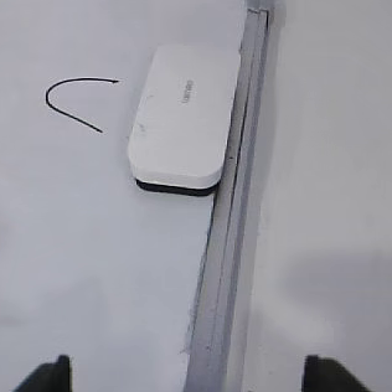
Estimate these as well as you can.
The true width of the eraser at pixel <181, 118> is 61 millimetres.
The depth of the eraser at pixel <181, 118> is 393 millimetres.
